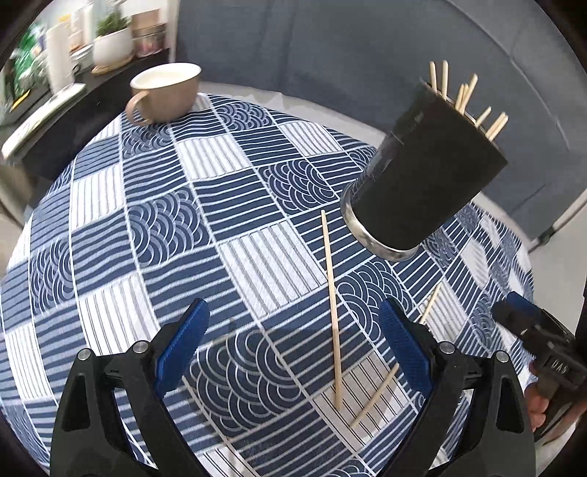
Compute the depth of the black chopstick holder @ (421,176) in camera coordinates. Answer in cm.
Approximately 15.7 cm.

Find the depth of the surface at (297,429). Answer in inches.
Approximately 5.1 in.

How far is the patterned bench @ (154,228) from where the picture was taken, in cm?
Approximately 17.9 cm.

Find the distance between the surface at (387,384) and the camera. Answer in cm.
Approximately 16.2 cm.

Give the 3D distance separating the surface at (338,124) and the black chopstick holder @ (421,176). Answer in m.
Approximately 0.290 m.

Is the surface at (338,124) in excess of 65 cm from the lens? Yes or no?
No.

